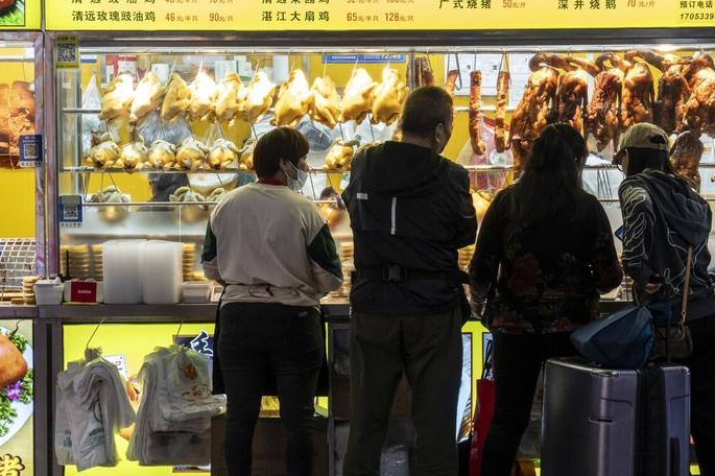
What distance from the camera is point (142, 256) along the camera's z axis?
18.9ft

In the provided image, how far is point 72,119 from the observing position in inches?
243

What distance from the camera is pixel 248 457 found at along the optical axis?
534 centimetres

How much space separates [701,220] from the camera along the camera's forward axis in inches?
187

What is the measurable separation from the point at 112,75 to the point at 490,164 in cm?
203

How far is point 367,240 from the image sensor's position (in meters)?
4.91

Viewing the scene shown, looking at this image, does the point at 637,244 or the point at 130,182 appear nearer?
the point at 637,244

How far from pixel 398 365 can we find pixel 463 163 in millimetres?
1711

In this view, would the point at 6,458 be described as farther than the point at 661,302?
Yes

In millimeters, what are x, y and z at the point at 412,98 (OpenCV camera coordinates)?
(228, -574, 4882)

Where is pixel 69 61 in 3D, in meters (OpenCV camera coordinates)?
(-1.42, -0.88, 6.01)

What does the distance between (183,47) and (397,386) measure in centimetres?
223

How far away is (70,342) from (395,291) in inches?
73.6

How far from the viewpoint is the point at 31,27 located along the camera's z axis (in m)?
6.04

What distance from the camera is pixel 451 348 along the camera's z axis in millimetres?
4922

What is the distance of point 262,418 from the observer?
5635 millimetres

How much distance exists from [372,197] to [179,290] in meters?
1.40

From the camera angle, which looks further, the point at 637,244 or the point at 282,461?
the point at 282,461

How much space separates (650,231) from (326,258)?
1427mm

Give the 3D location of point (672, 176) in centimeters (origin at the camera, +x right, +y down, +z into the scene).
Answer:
(128, -25, 474)

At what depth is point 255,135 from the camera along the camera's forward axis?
637 cm
